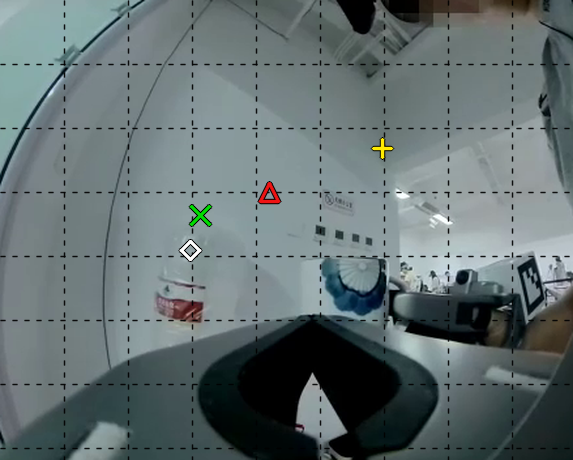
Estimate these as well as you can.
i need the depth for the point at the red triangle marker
93 cm
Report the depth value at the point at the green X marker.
77 cm
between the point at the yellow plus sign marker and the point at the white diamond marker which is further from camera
the point at the yellow plus sign marker
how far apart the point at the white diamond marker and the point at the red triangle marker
50 cm
